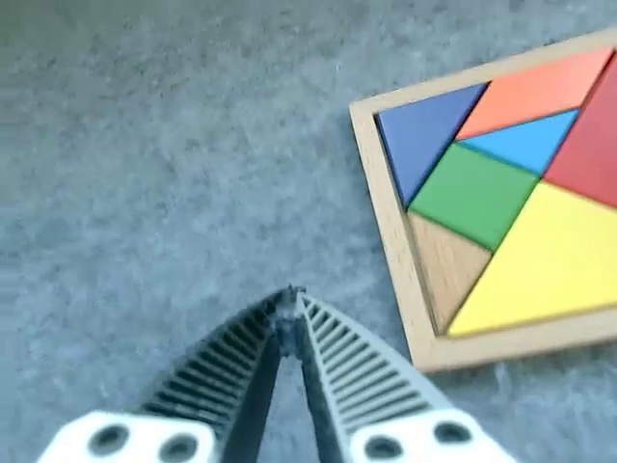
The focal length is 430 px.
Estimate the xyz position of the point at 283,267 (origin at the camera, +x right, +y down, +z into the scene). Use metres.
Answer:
(-0.010, 0.014, 0.177)

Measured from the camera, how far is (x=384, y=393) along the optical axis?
85 millimetres

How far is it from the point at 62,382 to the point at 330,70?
182 mm

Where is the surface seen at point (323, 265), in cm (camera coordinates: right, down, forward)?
(0.6, 1.3, 17.3)

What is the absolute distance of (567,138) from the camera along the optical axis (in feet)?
0.523

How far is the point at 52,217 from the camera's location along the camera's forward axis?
216 millimetres

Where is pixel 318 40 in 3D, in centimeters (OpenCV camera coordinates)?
(0.5, -9.7, 22.1)

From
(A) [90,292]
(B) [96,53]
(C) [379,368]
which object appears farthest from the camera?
(B) [96,53]

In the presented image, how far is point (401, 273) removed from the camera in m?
0.158

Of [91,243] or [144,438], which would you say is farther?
[91,243]

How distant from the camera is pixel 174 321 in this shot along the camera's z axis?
0.178 m

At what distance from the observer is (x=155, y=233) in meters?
0.197

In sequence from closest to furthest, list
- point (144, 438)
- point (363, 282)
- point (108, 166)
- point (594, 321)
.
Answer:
point (144, 438) → point (594, 321) → point (363, 282) → point (108, 166)

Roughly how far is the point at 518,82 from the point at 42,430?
0.234 m

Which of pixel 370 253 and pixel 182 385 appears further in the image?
pixel 370 253

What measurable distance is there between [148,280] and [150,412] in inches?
4.56

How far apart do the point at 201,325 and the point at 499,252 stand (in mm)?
115

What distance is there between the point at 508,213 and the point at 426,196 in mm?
29

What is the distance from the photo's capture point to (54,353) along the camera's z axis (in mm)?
185

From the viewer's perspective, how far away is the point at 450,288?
5.93 inches

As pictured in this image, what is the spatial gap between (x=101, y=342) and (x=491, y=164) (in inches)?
6.71

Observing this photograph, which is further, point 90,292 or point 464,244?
point 90,292

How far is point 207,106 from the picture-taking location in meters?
0.221
